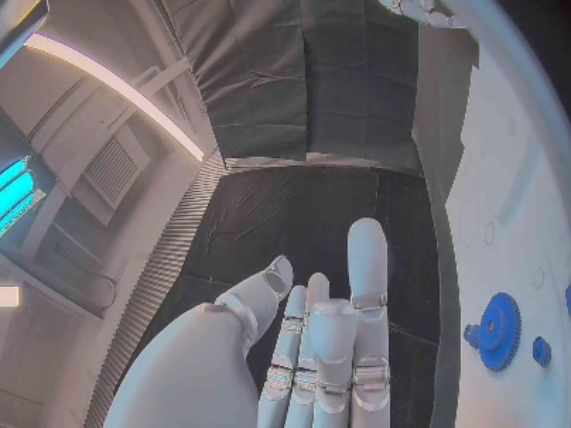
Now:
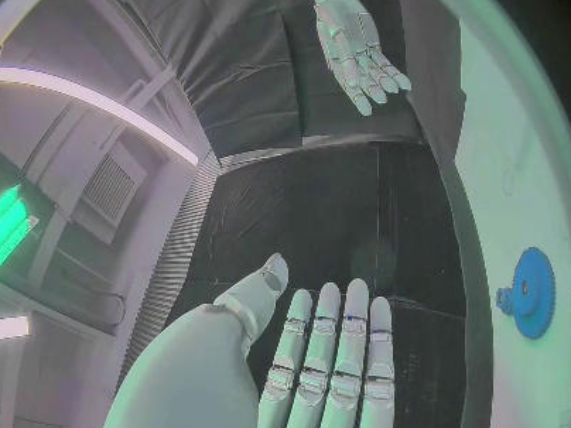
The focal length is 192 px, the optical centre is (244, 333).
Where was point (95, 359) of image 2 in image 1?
[81, 340]
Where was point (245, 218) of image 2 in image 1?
[244, 222]
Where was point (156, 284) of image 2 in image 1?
[149, 273]
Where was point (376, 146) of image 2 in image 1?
[377, 172]
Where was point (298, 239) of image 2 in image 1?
[294, 251]
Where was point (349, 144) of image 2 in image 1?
[352, 167]
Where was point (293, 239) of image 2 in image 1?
[288, 250]
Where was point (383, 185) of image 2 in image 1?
[380, 212]
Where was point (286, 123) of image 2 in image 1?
[293, 136]
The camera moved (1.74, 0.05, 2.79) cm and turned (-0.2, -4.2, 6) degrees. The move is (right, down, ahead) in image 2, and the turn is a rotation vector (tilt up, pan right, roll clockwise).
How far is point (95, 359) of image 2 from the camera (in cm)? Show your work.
Same point in image 1: (81, 340)
Lens distortion: too large to triangulate
Depth by eye ≈ 147.7 cm
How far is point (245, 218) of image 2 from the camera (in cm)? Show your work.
Same point in image 1: (244, 222)
Lens distortion: too large to triangulate
Depth by eye ≈ 103.8 cm
